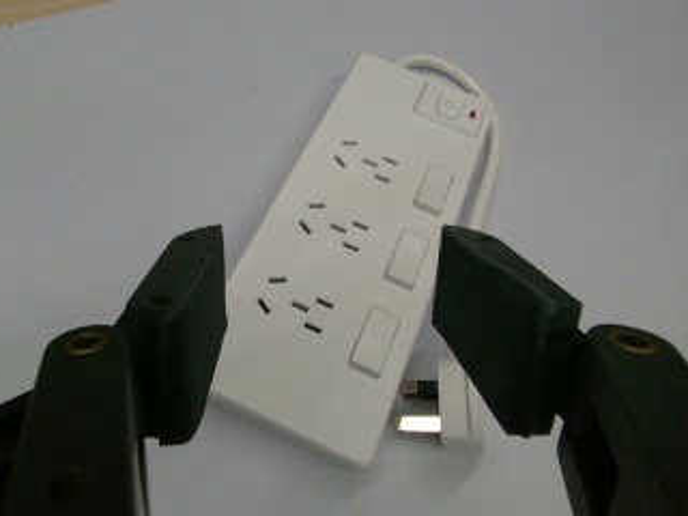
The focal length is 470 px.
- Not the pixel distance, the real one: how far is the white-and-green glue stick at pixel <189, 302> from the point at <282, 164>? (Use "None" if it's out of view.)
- None
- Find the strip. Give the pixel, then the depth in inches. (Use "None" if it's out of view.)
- <360, 203>, 9.1 inches
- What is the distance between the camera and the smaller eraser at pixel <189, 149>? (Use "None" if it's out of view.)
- None
